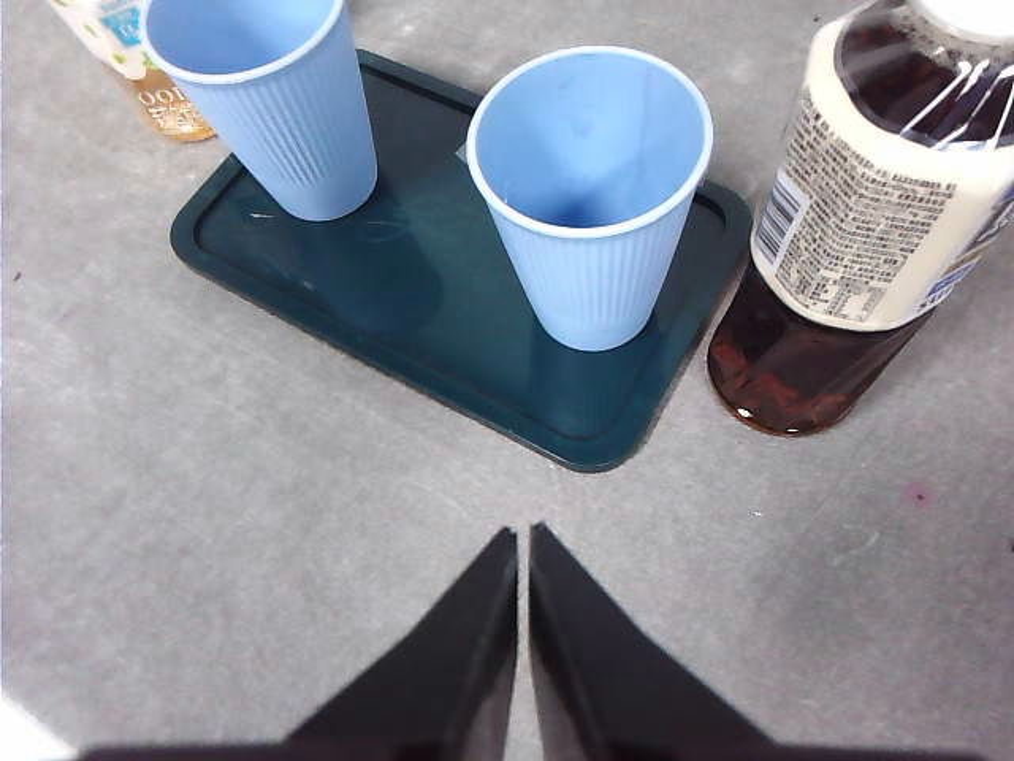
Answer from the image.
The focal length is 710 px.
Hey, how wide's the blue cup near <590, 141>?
For the blue cup near <590, 141>, the width is 7.8 cm.
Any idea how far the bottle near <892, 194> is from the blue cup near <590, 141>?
From the bottle near <892, 194> to the blue cup near <590, 141> it is 14.5 cm.
